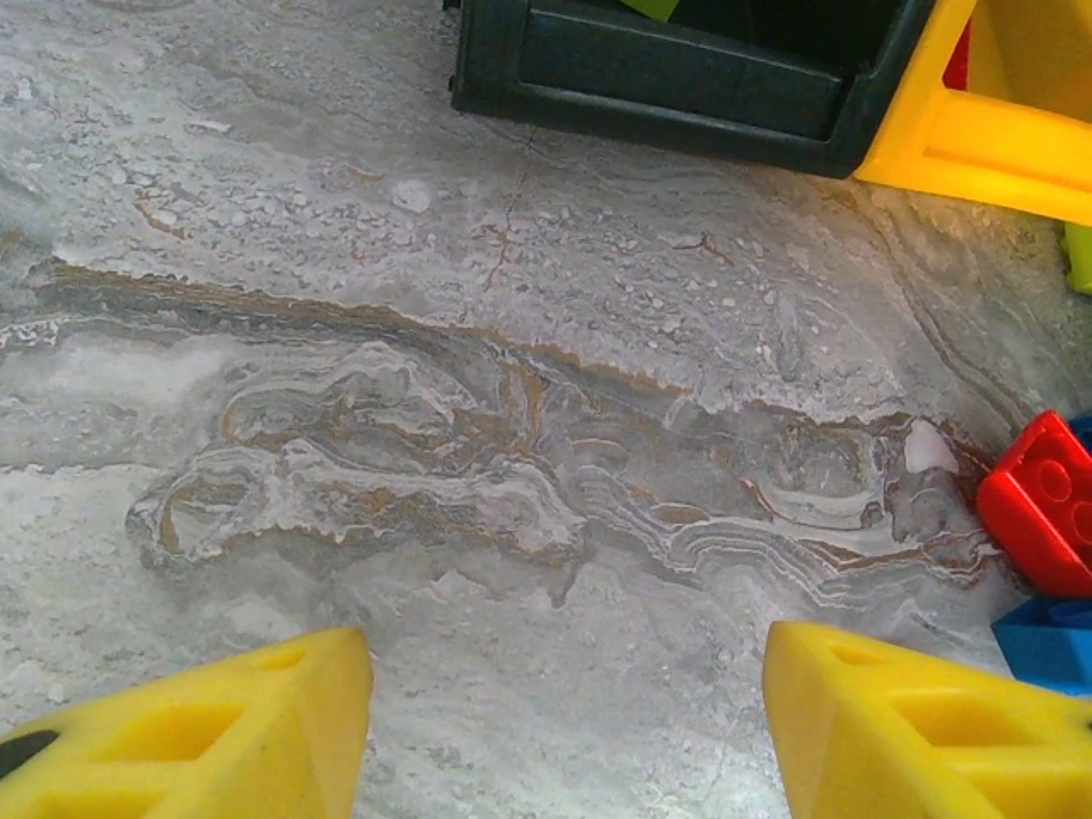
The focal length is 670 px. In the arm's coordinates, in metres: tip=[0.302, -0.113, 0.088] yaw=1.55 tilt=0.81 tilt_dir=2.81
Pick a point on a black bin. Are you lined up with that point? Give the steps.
Black bin: pixel (787, 84)
Spot straight below the gripper: (468, 646)
Gap right in the image ≈ 0.072 m
Gap up in the image ≈ 0.145 m
Image right, in the arm's axes = (cos(yaw), sin(yaw)) = (cos(1.55), sin(1.55)) = (0.021, 1.000)
Image up, in the arm's axes = (-sin(yaw), cos(yaw)) = (-1.000, 0.021)
Move = gap right × image right + gap up × image up = 0.072 × (0.021, 1.000) + 0.145 × (-1.000, 0.021) = (-0.143, 0.075) m
New position = tip + move = (0.302, -0.113) + (-0.143, 0.075) = (0.159, -0.038) m
Length of the move = √((-0.143)² + 0.075²) = 0.161 m
Lined up (within 0.02 m)? 0.161 ≥ 0.02, so no
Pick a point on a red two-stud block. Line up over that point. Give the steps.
Red two-stud block: pixel (1036, 495)
Spot straight below the gripper: (468, 646)
Gap right in the image ≈ 0.162 m
Gap up in the image ≈ 0.041 m
Image right, in the arm's axes = (cos(yaw), sin(yaw)) = (cos(1.55), sin(1.55)) = (0.021, 1.000)
Image up, in the arm's axes = (-sin(yaw), cos(yaw)) = (-1.000, 0.021)
Move = gap right × image right + gap up × image up = 0.162 × (0.021, 1.000) + 0.041 × (-1.000, 0.021) = (-0.038, 0.163) m
New position = tip + move = (0.302, -0.113) + (-0.038, 0.163) = (0.264, 0.050) m
Length of the move = √((-0.038)² + 0.163²) = 0.167 m
Lined up before moving (within 0.02 m)? 0.167 ≥ 0.02, so no
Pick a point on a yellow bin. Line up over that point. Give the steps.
Yellow bin: pixel (1007, 140)
Spot straight below the gripper: (468, 646)
Gap right in the image ≈ 0.151 m
Gap up in the image ≈ 0.147 m
Image right, in the arm's axes = (cos(yaw), sin(yaw)) = (cos(1.55), sin(1.55)) = (0.021, 1.000)
Image up, in the arm's axes = (-sin(yaw), cos(yaw)) = (-1.000, 0.021)
Move = gap right × image right + gap up × image up = 0.151 × (0.021, 1.000) + 0.147 × (-1.000, 0.021) = (-0.144, 0.154) m
New position = tip + move = (0.302, -0.113) + (-0.144, 0.154) = (0.158, 0.041) m
Length of the move = √((-0.144)² + 0.154²) = 0.211 m
Lined up before moving (within 0.02 m)? 0.211 ≥ 0.02, so no
